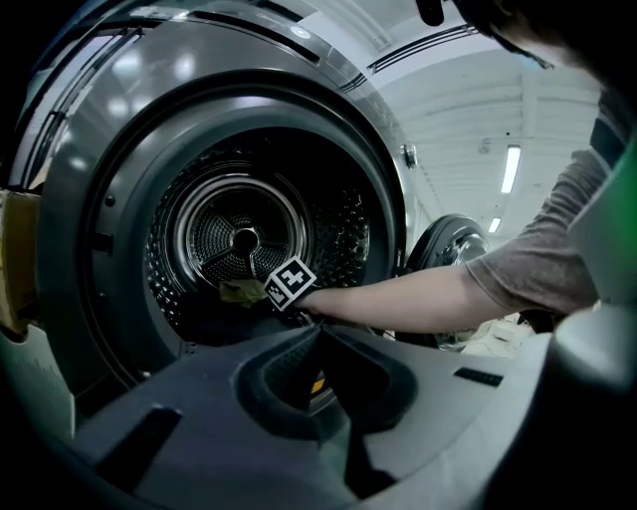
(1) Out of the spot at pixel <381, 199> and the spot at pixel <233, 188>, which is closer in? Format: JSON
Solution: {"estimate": "spot at pixel <381, 199>"}
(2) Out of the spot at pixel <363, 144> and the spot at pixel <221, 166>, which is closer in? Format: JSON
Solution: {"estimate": "spot at pixel <363, 144>"}
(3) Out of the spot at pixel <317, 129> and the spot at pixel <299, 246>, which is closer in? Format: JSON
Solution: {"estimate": "spot at pixel <317, 129>"}
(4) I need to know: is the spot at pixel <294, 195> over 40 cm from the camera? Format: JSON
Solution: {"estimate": true}
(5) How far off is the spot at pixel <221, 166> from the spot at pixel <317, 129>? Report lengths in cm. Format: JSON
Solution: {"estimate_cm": 43.8}
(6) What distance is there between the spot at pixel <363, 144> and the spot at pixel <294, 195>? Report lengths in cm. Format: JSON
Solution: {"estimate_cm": 43.9}
